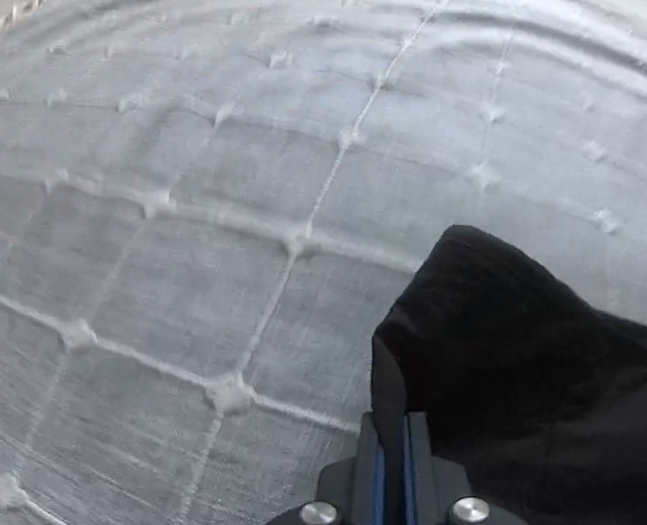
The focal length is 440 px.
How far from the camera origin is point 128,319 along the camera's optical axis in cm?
16.2

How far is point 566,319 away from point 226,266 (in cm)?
13.4

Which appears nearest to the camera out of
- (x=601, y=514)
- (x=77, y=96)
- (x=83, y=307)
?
(x=601, y=514)

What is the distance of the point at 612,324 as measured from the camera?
0.148 metres

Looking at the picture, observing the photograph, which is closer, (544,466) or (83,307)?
(544,466)

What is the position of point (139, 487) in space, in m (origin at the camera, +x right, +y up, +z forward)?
(-0.065, -0.072, 0.126)

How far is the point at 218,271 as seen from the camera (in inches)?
6.92

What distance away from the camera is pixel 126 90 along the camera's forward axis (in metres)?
0.258

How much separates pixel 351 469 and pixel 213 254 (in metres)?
0.112

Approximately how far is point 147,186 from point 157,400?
0.106m

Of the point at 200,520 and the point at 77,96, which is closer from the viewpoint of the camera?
the point at 200,520

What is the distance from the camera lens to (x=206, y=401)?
0.145 m

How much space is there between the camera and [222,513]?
0.123 meters

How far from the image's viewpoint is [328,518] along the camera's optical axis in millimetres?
75

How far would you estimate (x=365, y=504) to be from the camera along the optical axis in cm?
7.9

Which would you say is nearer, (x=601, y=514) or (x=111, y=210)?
(x=601, y=514)

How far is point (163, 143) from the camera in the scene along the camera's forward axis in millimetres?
221

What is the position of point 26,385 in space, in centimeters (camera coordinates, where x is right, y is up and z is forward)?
(-12.1, -4.3, 14.3)

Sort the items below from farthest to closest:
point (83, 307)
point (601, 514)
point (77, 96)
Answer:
1. point (77, 96)
2. point (83, 307)
3. point (601, 514)

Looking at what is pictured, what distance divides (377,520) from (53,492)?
121 mm

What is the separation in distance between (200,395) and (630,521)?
0.163 meters

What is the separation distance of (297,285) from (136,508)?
10.3cm

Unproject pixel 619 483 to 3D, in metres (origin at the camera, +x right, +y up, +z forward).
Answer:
(0.102, -0.076, 0.115)
